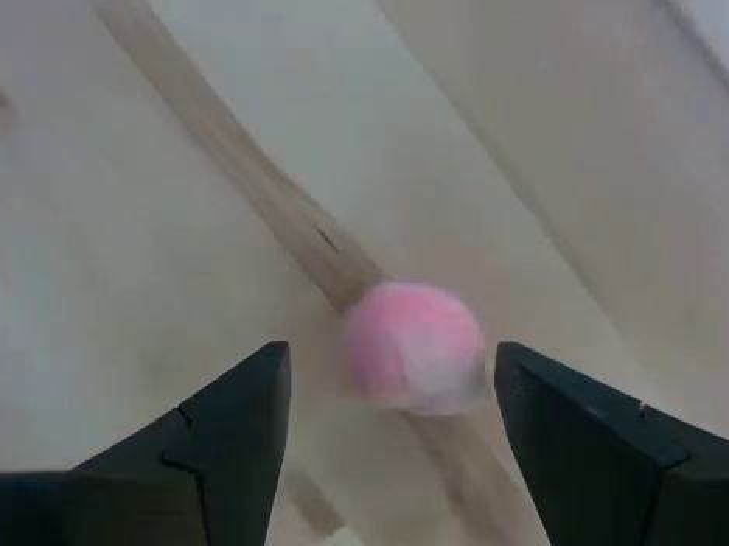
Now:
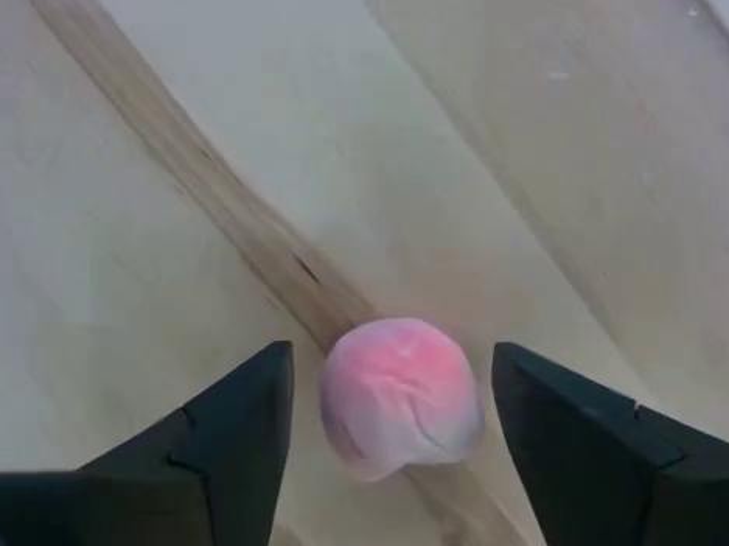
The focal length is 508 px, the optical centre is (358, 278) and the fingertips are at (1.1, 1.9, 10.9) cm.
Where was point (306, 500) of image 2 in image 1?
[321, 442]
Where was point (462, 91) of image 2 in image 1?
[464, 84]
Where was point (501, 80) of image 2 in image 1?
[499, 76]
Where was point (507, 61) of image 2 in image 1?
[504, 59]
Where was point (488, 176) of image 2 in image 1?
[491, 164]
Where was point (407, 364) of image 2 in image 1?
[417, 329]
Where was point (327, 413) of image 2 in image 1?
[343, 366]
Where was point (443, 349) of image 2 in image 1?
[452, 314]
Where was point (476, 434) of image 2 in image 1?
[474, 382]
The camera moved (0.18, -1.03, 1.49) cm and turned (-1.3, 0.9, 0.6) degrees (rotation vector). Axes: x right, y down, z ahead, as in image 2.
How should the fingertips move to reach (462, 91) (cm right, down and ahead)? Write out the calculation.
Same point in image 1: (464, 84)
Lens distortion: small
Corrected for the turn = (464, 84) rotated by (1.3, -0.9, -0.6) degrees = (455, 70)
Parallax in y = 70 - 91 = -21 px
Pixels from centre = 70 - 278 = -208 px
Depth = (focal length · move down - pixels from centre · move ahead) / parallax = (508 · (-1.03) - (-208) · 1.49) / (-21) = (-523.24 - (-309.92)) / (-21) = -213.32 / (-21) = 10.2 cm
Right of the camera = (x - centre x) · depth / focal length = (462 - 358) · 10.2 / 508 = 2.1 cm
Down from the camera = (y - centre y) · depth / focal length = (91 - 278) · 10.2 / 508 = -3.8 cm
From the fingertips = (right, down, depth) - fingertips = (2.1, -3.8, 10.2) - (1.1, 1.9, 10.9) = (1.0, -5.7, -0.7) cm
Would closing now pinch that exact spot? no
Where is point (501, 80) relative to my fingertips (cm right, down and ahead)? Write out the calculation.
Same point in image 1: (499, 76)
Lens distortion: small
Corrected for the turn = (499, 76) rotated by (1.3, -0.9, -0.6) degrees = (490, 62)
Parallax in y = 62 - 80 = -18 px
Pixels from centre = 62 - 278 = -216 px
Depth = (focal length · move down - pixels from centre · move ahead) / parallax = (508 · (-1.03) - (-216) · 1.49) / (-18) = (-523.24 - (-321.84)) / (-18) = -201.4 / (-18) = 11.2 cm
Right of the camera = (x - centre x) · depth / focal length = (501 - 358) · 11.2 / 508 = 3.2 cm
Down from the camera = (y - centre y) · depth / focal length = (80 - 278) · 11.2 / 508 = -4.4 cm
From the fingertips = (right, down, depth) - fingertips = (3.2, -4.4, 11.2) - (1.1, 1.9, 10.9) = (2.1, -6.3, 0.3) cm
Would closing now pinch that exact spot? no
